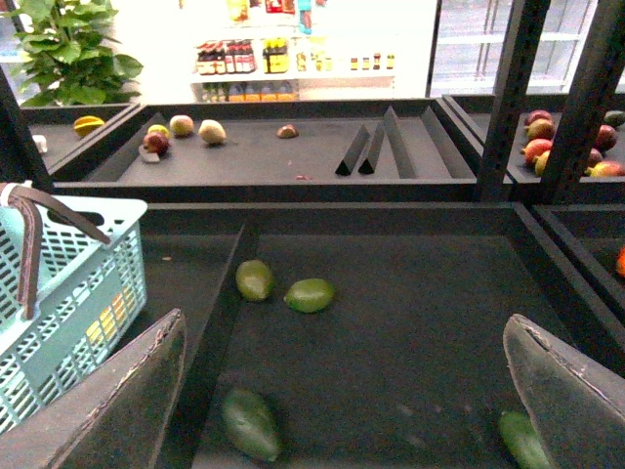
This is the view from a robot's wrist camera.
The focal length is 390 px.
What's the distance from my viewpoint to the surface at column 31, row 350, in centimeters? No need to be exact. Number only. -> 43
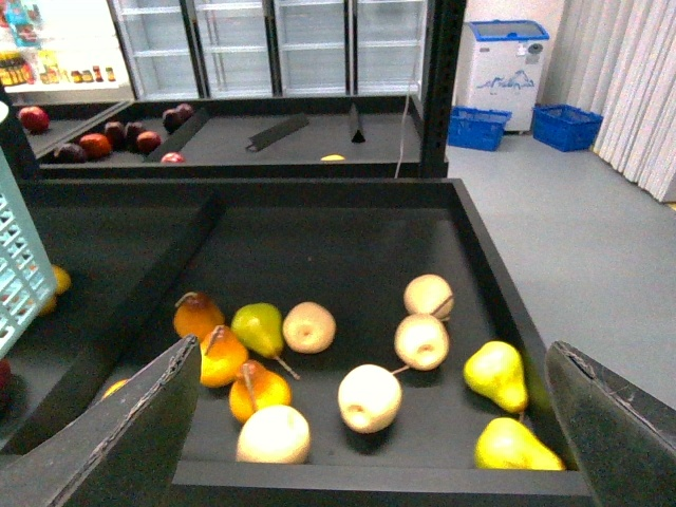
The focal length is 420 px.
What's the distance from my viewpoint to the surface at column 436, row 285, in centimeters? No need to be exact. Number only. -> 68
